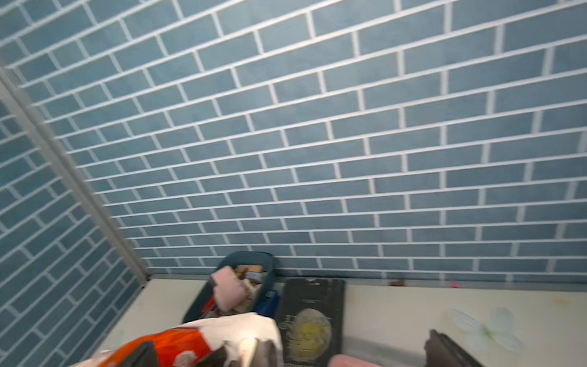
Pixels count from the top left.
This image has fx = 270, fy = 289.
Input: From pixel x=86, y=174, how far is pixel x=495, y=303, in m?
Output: Approximately 1.048 m
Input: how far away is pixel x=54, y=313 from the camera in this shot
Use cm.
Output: Approximately 67.8 cm
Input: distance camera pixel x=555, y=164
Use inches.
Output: Approximately 17.0 in
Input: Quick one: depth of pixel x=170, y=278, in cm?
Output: Approximately 86.7 cm
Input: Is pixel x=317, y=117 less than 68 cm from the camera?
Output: Yes
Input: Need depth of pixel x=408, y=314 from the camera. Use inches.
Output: Approximately 22.8 in
